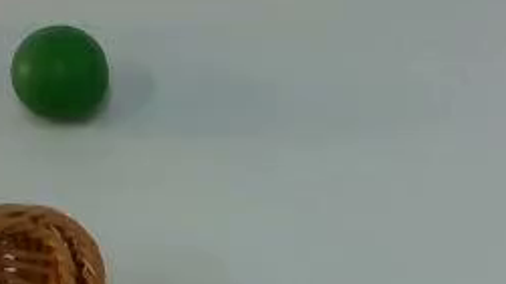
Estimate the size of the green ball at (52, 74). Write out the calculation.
Physical size: about 4.5 cm
Opposite edges: (11, 74), (109, 74)
Size in the image = 109 - 11 = 98 px
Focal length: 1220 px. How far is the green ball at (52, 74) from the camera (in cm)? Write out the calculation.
Distance from the camera = focal length * physical size / size in the image = 1220 * 4.5 / 98 = 56.0 cm
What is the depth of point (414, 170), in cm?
54.3
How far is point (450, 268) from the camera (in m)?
0.505
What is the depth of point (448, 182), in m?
0.537
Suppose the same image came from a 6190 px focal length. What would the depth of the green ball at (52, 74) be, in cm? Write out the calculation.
Distance from the camera = focal length * physical size / size in the image = 6190 * 4.5 / 98 = 284.2 cm
